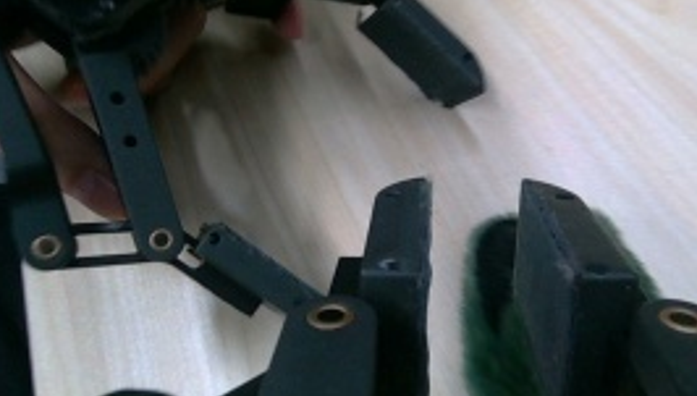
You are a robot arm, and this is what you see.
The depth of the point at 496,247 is 0.165 m.
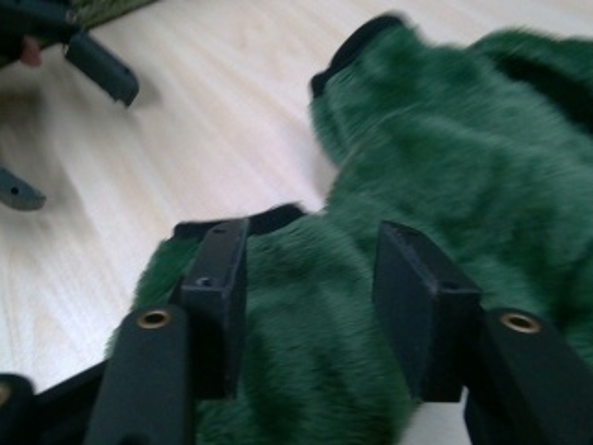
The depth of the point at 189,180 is 0.204 m.
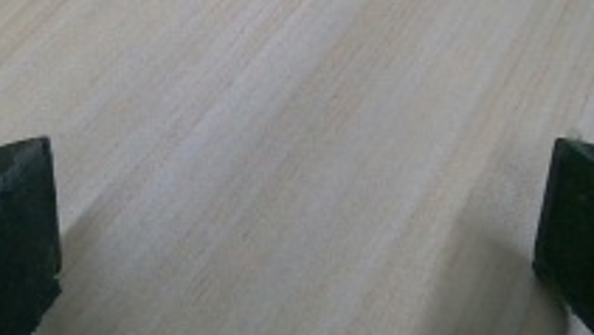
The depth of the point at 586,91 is 0.125 m.
